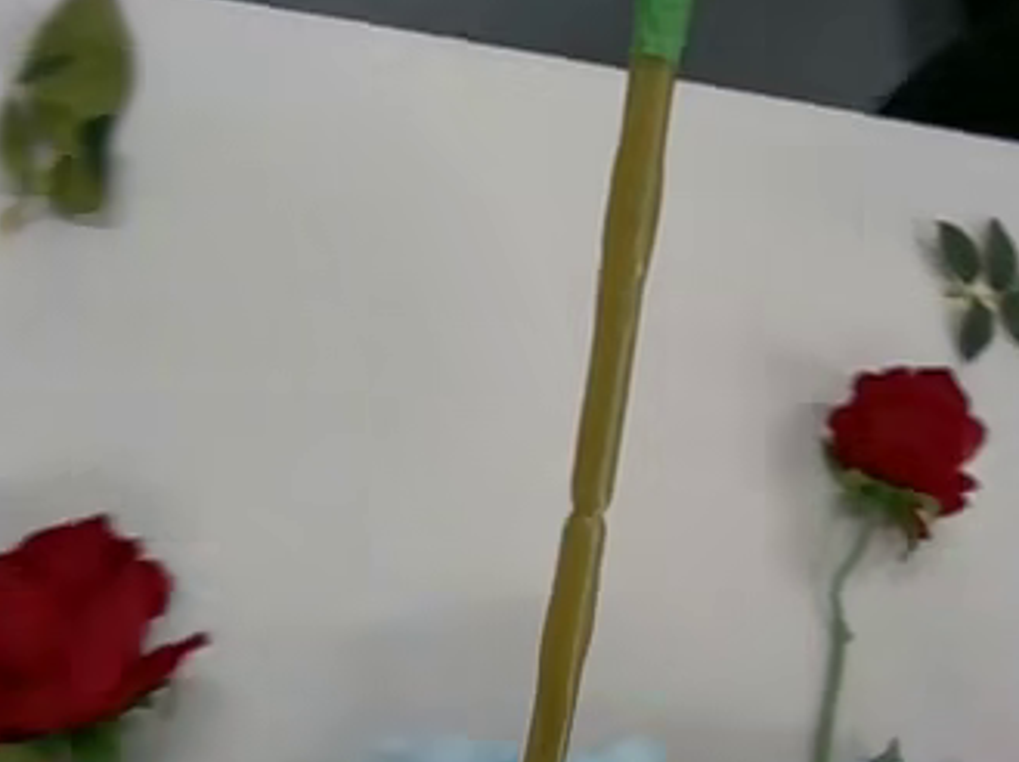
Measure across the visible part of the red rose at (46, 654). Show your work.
Real size ~ 5.8 cm
Endpoints: (4, 553), (77, 727)
Size in the image = sqrt((77 - 4)**2 + (727 - 553)**2) = 189 px
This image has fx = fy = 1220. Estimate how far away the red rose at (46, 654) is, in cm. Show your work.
Depth = focal length * real size / size in the image = 1220 * 5.8 / 189 = 37.4 cm
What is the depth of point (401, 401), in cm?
53.1
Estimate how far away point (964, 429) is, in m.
0.62
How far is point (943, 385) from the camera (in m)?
0.62
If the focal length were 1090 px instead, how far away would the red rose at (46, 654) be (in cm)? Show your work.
Depth = focal length * real size / size in the image = 1090 * 5.8 / 189 = 33.4 cm
